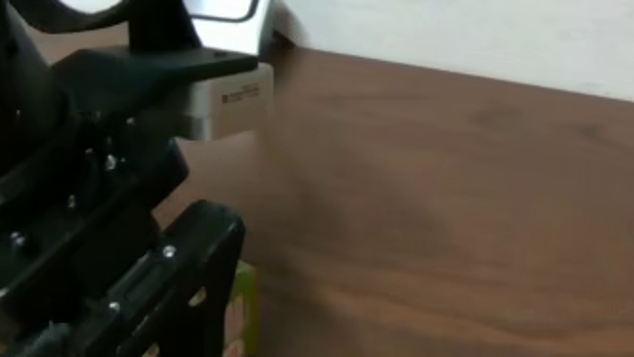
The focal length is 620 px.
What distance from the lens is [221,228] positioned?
0.620ft

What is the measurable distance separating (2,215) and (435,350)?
21.3 centimetres

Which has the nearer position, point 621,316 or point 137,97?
point 137,97

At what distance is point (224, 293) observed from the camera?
19.8 cm

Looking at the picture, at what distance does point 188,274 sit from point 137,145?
0.137 ft

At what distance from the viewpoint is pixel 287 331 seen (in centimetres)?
31.5

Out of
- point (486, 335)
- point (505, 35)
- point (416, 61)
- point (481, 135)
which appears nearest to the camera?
point (486, 335)

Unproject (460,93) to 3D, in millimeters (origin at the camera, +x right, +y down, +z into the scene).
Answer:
(130, -76, 543)

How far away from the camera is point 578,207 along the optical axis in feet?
1.33

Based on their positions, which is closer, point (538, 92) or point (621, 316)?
point (621, 316)

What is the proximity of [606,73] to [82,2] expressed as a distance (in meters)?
0.53

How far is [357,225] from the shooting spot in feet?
1.27

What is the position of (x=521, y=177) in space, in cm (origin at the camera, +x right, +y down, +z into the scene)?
(14.8, -0.1, 43.5)

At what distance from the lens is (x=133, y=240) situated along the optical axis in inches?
7.01

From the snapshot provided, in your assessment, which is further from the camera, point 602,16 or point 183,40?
point 602,16

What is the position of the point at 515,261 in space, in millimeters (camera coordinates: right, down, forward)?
(119, 49, 361)

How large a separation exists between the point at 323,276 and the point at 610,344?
0.16 meters

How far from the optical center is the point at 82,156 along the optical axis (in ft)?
0.59

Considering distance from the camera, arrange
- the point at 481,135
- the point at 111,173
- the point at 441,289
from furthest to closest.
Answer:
the point at 481,135, the point at 441,289, the point at 111,173

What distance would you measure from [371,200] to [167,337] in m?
0.24

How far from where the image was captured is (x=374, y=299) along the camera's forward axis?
334 mm

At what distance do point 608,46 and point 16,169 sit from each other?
50.1 cm

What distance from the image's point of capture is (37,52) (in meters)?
0.17
